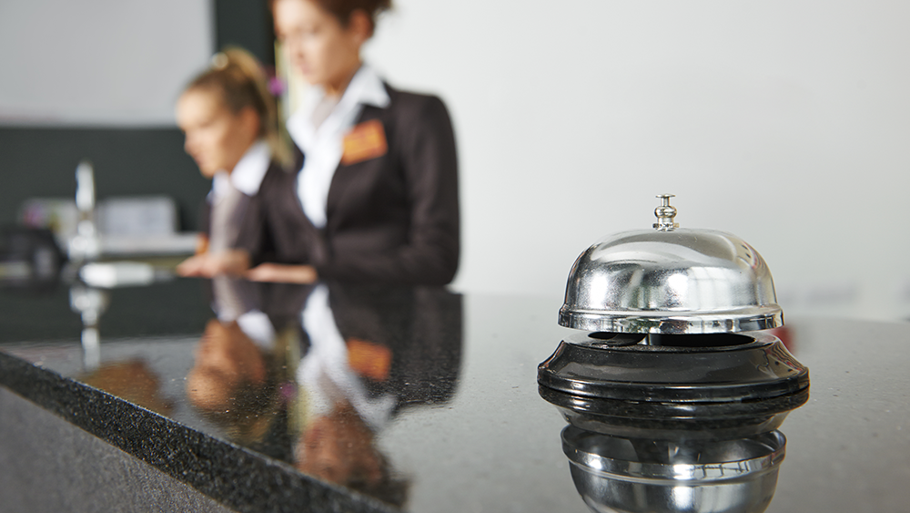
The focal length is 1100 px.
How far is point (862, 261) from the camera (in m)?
2.52
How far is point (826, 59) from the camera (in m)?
2.52
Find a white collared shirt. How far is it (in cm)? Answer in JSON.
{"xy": [329, 138], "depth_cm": 240.5}
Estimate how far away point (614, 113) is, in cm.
297.9
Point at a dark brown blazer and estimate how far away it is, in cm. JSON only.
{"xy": [377, 205], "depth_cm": 228.0}
